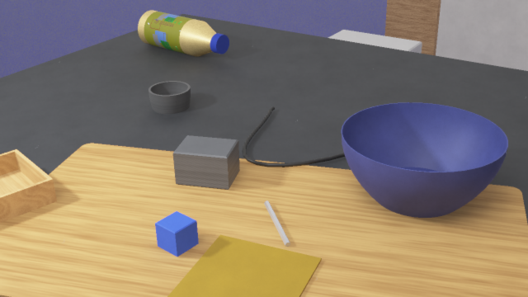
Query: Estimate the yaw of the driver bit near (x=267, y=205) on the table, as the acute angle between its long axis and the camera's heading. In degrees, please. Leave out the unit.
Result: 14
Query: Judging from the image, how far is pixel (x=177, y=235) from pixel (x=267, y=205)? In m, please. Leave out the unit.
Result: 0.11
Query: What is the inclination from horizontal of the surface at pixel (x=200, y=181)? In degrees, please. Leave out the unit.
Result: 90
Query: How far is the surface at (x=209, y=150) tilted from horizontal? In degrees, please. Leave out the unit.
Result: 1
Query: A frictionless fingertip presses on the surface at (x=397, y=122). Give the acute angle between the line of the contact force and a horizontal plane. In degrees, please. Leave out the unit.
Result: 18
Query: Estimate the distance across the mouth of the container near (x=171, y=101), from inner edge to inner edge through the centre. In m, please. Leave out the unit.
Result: 0.05
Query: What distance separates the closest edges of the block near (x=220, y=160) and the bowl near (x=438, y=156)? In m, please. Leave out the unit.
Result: 0.11
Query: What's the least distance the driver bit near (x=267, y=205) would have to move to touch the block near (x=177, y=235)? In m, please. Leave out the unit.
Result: 0.07
